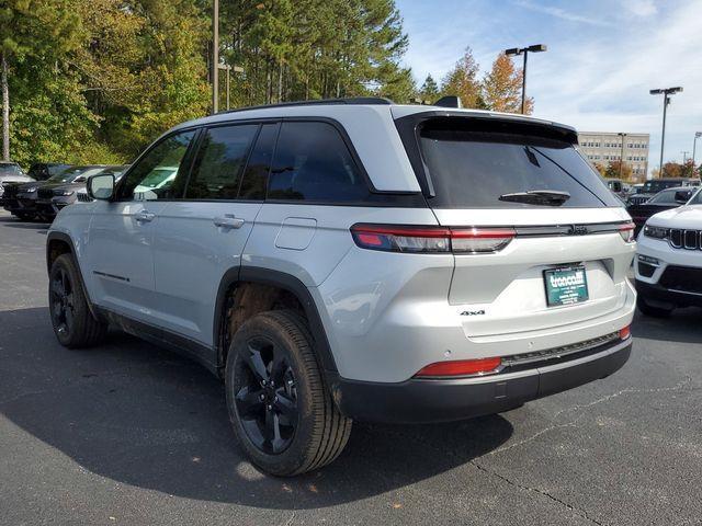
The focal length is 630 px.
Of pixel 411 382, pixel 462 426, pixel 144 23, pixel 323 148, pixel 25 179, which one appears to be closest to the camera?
pixel 411 382

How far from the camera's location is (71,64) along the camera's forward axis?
32.1m

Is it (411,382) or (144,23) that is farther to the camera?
(144,23)

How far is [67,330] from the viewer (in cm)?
524

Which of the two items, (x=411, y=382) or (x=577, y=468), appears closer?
(x=411, y=382)

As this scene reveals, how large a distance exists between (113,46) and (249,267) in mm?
35098

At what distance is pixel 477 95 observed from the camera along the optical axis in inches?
1813

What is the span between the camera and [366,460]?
3.29m

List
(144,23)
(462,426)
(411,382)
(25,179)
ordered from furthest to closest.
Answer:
1. (144,23)
2. (25,179)
3. (462,426)
4. (411,382)

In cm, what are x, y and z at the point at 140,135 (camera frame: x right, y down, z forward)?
(-1235, -751, 3694)

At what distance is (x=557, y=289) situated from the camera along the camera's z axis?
2.91 metres

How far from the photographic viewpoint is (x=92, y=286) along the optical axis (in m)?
4.86

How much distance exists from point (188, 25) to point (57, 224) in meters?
35.5

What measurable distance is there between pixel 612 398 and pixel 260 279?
2695 millimetres

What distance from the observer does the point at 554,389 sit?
287cm

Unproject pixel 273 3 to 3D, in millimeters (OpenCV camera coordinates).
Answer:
(-4884, -16385, 39688)

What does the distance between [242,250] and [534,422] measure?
6.80 ft

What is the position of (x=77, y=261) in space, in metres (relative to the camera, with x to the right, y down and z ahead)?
(-2.20, -0.01, 5.06)

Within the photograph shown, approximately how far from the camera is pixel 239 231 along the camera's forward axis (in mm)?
3297

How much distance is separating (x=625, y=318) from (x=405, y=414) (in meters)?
1.49

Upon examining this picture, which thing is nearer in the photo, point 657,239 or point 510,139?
point 510,139

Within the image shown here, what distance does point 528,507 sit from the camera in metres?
2.83

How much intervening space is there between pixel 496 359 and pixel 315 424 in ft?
2.79
